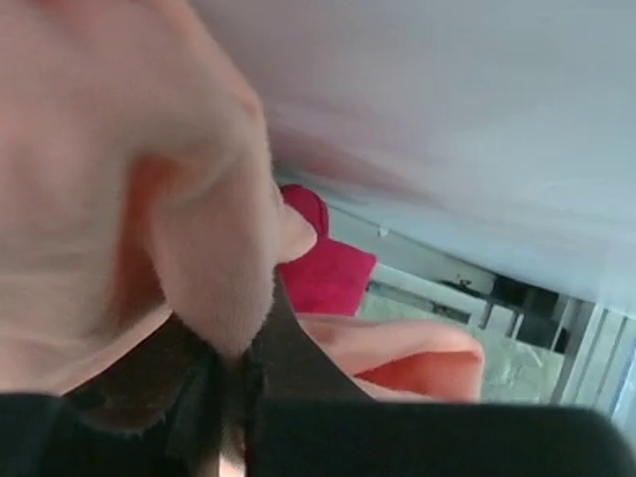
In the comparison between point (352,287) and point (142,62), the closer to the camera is point (142,62).
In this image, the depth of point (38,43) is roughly 94 millimeters.
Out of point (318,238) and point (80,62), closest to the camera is point (80,62).
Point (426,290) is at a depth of 369 millimeters.
